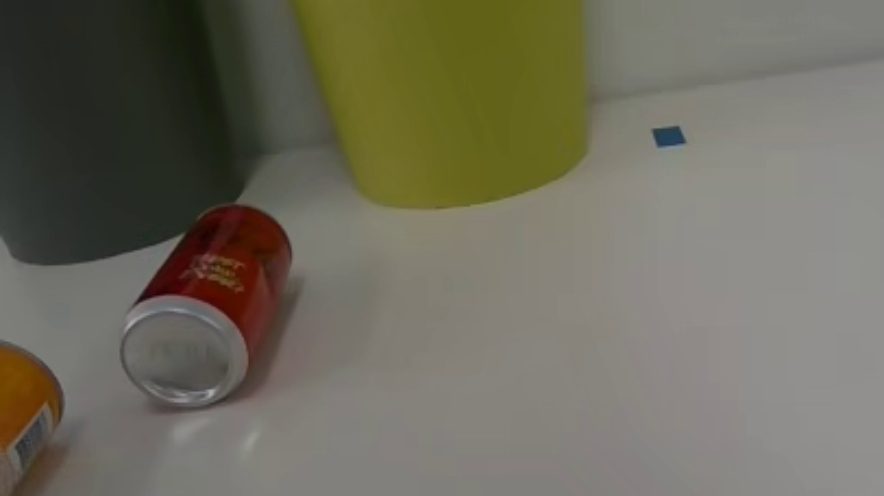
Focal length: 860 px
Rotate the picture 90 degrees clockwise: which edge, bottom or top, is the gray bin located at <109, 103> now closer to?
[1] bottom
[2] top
[2]
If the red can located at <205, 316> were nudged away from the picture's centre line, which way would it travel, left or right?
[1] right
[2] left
[2]
